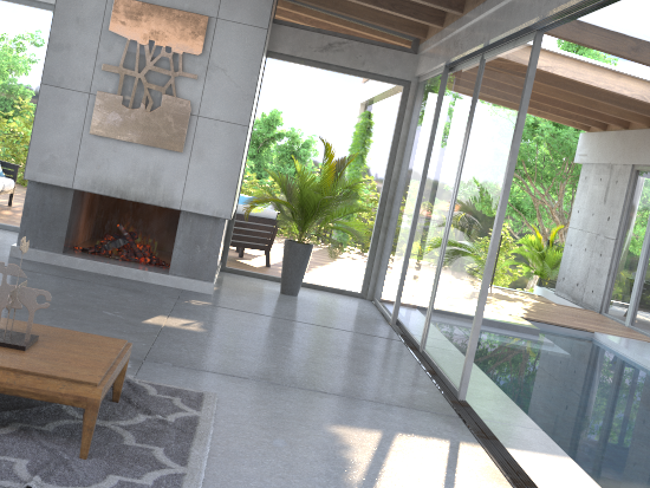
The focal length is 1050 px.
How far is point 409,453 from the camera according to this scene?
5.88 metres

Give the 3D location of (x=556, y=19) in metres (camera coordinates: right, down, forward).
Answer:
(1.52, -1.48, 6.86)

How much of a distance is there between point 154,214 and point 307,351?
4620 mm

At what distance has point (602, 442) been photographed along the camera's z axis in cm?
748

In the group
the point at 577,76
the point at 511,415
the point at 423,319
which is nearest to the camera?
the point at 511,415

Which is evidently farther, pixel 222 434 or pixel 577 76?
pixel 577 76

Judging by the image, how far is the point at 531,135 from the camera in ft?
73.4

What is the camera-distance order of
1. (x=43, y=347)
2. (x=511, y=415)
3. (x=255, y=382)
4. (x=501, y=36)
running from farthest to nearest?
(x=501, y=36) → (x=511, y=415) → (x=255, y=382) → (x=43, y=347)

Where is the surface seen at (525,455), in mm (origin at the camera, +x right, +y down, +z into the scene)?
(1225, 1293, 6373)

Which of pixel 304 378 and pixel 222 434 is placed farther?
pixel 304 378

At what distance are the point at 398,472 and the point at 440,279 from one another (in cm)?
393

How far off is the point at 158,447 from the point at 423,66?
7.71 metres

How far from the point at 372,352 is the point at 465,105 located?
8.16 feet

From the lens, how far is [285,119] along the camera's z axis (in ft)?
41.1

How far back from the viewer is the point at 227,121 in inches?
407

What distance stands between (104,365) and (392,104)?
8142 mm

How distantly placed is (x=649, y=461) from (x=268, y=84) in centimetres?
693

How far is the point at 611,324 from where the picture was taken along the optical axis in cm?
1552

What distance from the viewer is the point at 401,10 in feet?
35.5

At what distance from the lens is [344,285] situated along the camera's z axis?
1274 cm

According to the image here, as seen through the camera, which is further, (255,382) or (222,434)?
(255,382)

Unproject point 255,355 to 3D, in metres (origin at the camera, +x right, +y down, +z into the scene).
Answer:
(-0.51, 0.83, 7.83)

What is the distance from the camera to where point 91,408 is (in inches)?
181
